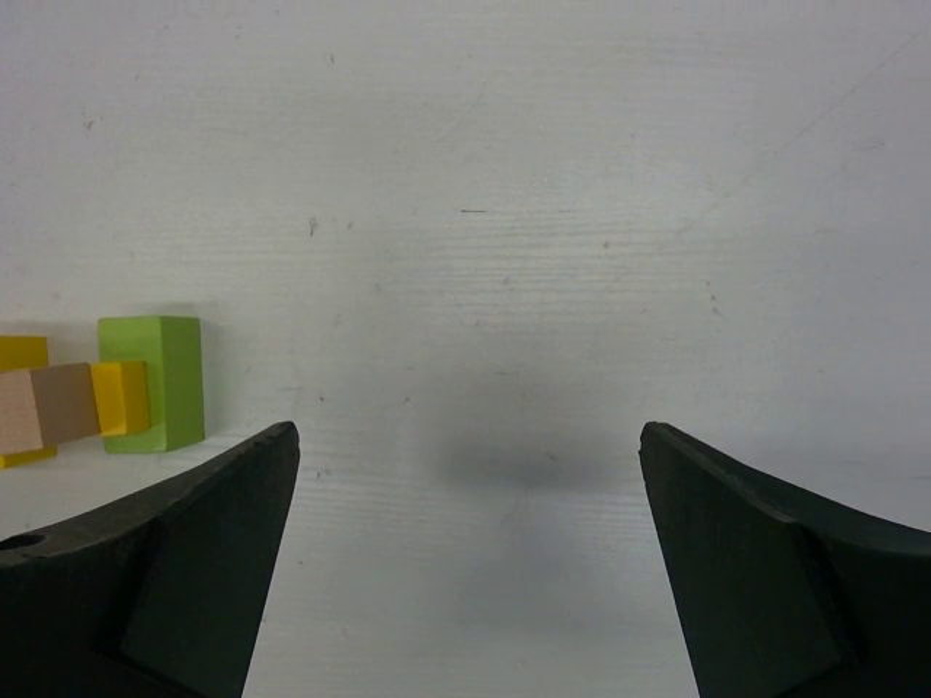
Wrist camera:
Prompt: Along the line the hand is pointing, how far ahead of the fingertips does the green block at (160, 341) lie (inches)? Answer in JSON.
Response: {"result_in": 2}

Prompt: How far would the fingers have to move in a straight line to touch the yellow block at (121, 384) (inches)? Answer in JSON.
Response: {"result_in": 5}

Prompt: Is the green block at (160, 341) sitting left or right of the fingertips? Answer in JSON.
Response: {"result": "left"}

